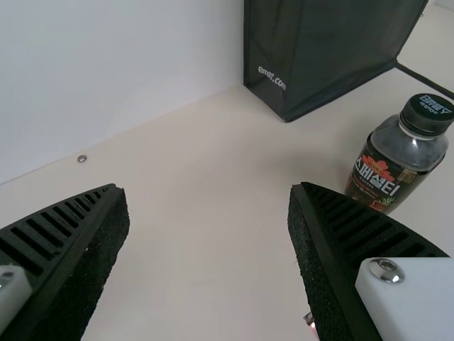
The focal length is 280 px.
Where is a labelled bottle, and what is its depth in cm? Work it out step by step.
Pixel: (391, 160)
Endpoints: (377, 127), (426, 176)
Size in pixels = √((426 - 377)² + (176 - 127)²) = 69 px
Physical size ≈ 6.6 cm
Distance = focal length · physical size / size in pixels = 280 · 6.6 / 69 = 26.8 cm
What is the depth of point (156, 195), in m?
0.391
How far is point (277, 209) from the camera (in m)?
0.369
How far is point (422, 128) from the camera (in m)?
0.245
